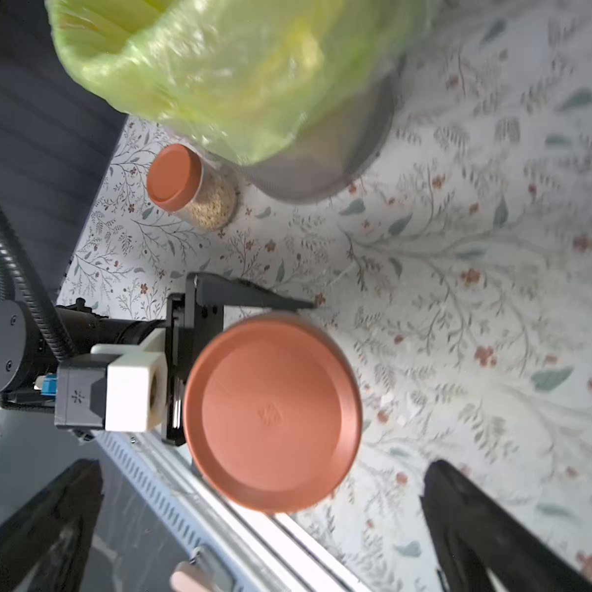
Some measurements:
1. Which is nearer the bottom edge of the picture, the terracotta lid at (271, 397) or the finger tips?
the finger tips
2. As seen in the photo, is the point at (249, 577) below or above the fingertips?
below
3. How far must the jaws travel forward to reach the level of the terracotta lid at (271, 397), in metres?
about 0.051 metres
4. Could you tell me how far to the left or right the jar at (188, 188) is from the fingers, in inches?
left: 4.0 inches
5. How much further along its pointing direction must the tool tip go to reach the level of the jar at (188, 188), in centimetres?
about 37.3 centimetres
